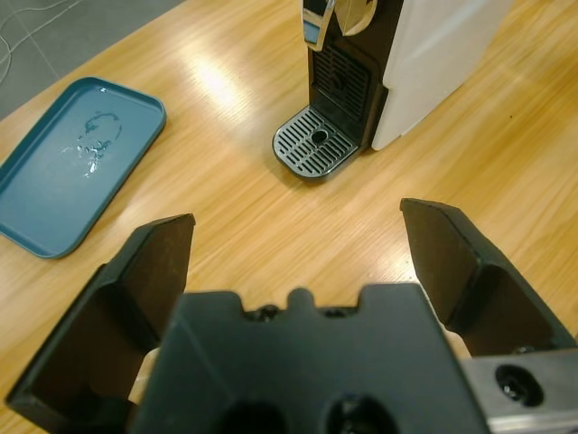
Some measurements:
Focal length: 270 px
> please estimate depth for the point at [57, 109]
0.368 m
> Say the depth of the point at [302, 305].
0.057 m
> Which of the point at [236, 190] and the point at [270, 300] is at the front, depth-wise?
the point at [270, 300]
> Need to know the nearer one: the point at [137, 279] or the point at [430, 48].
the point at [137, 279]
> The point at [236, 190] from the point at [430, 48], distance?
0.231 m
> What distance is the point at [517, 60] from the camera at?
0.360 m
